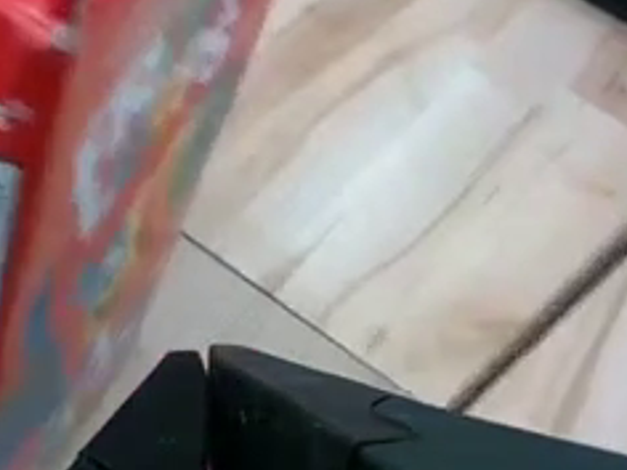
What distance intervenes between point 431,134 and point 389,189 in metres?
0.051

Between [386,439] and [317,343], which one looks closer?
[386,439]

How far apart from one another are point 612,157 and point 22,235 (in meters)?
0.385

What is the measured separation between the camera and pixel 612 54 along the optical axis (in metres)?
0.505

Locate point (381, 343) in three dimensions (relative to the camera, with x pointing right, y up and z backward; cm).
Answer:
(2.0, -3.5, -28.9)

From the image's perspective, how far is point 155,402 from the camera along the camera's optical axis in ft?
0.278

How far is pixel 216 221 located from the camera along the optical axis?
0.968 feet

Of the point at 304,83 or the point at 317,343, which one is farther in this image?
the point at 304,83

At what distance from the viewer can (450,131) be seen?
39.4cm

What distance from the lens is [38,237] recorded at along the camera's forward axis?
8.3 centimetres

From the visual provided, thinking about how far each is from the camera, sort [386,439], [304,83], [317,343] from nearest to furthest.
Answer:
1. [386,439]
2. [317,343]
3. [304,83]

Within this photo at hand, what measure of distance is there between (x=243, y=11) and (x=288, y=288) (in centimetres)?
17.5

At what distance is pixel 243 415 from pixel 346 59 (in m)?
0.333

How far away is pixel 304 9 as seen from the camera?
0.419 metres

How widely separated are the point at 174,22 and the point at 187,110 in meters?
0.028

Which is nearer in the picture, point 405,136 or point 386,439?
point 386,439

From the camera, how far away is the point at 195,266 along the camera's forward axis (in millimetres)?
277

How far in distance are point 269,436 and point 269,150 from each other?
0.859 ft

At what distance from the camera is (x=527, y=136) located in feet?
1.359

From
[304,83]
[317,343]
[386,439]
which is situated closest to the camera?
[386,439]

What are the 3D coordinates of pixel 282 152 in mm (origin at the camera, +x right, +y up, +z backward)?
(-13, 32, -337)

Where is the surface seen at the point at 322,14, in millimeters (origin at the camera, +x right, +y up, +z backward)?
(3, 106, -423)

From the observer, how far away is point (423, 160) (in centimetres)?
37.0
